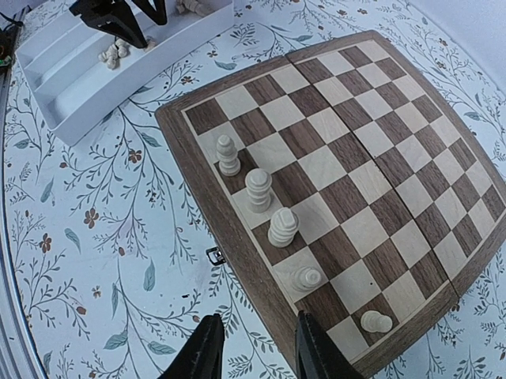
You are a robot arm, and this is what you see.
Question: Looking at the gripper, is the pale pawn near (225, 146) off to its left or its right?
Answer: Left, I think.

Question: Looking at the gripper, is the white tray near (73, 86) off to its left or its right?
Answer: Left, I think.

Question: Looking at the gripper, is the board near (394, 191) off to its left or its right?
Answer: Right, I think.

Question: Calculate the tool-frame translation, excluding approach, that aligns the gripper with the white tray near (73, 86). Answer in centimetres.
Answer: Go 23.7 cm left and 8.7 cm up.

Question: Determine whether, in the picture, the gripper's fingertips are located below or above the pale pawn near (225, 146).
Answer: The gripper's fingertips appear below the pale pawn near (225, 146) in the picture.

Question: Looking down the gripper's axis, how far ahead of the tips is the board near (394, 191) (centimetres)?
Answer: About 11.9 cm, forward only.

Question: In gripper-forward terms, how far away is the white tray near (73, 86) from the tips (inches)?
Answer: About 9.8 in, forward only.

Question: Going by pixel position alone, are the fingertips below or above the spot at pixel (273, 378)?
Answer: The fingertips appear above the spot at pixel (273, 378) in the 2D image.

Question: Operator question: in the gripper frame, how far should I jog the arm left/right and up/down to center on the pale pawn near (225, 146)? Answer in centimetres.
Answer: Go 1.9 cm left and 3.8 cm up.

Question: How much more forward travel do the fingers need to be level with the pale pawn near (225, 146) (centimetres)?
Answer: Around 10.6 cm to go.

